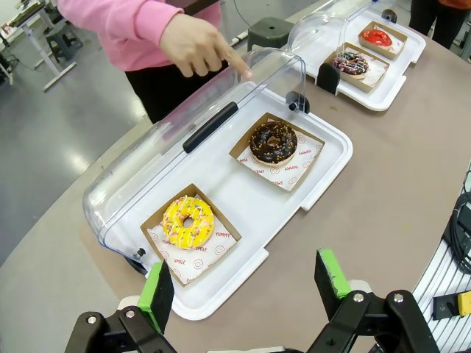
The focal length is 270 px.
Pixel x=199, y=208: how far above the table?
4.0 centimetres
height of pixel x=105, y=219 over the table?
18.5 centimetres
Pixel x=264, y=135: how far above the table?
3.3 centimetres
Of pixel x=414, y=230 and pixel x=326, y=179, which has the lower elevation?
Pixel x=414, y=230
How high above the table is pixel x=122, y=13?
29.6 centimetres
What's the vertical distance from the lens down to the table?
46.4 centimetres
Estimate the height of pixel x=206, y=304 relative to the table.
2.5 centimetres
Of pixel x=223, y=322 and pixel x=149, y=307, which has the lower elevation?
Pixel x=223, y=322
